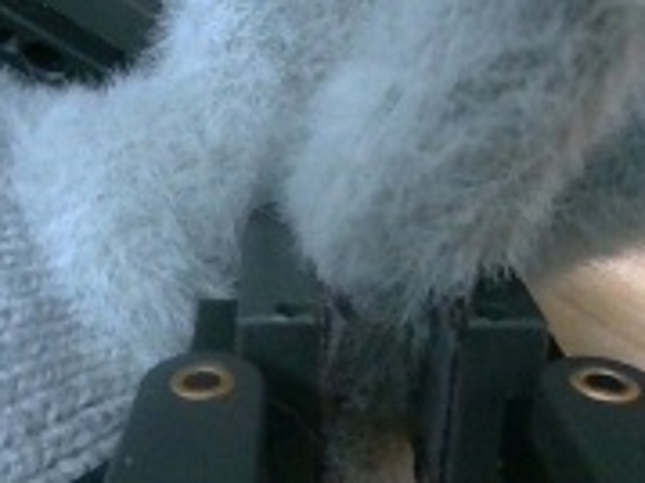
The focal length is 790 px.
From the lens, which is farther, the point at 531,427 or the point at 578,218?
the point at 578,218

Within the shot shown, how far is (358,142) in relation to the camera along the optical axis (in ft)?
0.269

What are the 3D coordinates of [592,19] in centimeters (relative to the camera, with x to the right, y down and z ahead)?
(2.4, -2.0, 7.2)

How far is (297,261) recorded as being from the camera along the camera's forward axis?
0.272 feet

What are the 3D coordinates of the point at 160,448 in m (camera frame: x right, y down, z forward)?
(-0.012, 0.015, 0.058)

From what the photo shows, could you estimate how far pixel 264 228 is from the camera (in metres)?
0.089

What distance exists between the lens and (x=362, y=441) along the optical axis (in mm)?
90

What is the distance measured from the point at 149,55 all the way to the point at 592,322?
80 mm

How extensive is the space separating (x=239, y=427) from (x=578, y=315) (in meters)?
0.081

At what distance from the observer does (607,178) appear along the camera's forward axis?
0.090 m

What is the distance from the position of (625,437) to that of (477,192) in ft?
0.089

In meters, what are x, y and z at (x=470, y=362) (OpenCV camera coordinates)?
(0.014, 0.011, 0.074)

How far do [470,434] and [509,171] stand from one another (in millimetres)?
26

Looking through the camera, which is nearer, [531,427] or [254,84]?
[531,427]

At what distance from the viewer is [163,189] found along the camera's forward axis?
0.093 meters

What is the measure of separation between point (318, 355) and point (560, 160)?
0.031 metres

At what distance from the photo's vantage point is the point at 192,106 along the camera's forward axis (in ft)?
0.302

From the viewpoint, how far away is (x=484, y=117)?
7.6 cm

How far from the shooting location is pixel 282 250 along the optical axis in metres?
0.085

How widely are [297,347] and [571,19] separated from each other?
0.039 metres
